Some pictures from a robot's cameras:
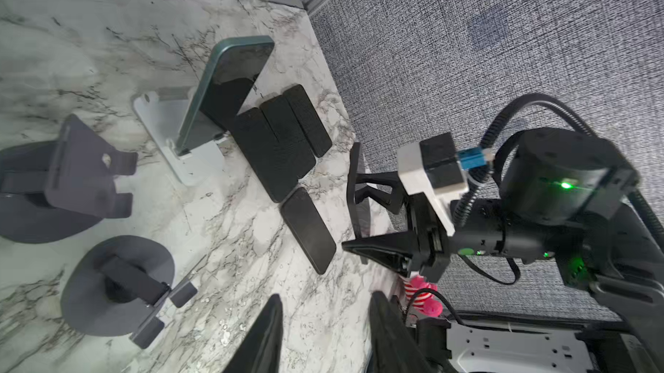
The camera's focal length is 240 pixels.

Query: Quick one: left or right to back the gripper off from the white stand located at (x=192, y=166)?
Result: right
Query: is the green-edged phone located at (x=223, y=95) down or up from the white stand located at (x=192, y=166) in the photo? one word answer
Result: up
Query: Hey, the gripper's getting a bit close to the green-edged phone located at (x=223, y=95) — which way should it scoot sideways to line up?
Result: left
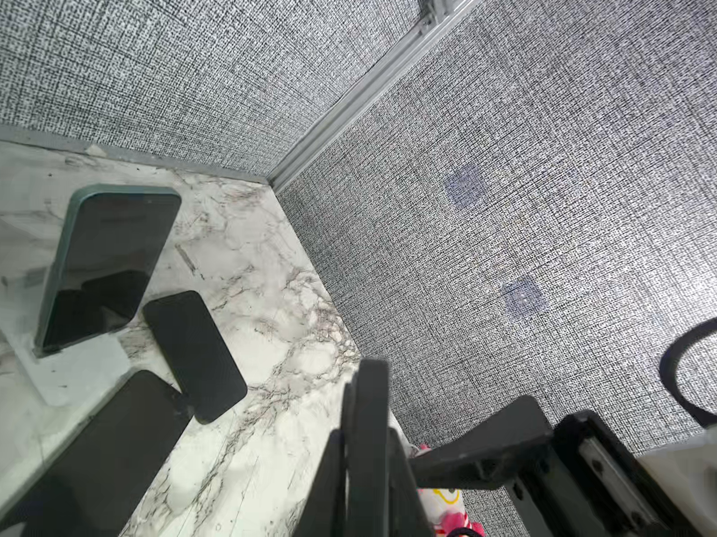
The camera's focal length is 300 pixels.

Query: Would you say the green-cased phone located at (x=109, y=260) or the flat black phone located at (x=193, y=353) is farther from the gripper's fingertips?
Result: the flat black phone
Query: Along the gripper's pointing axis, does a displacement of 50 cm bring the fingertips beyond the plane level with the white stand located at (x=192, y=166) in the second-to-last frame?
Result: yes
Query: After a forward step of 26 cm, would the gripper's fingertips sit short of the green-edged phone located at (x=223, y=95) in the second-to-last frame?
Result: no
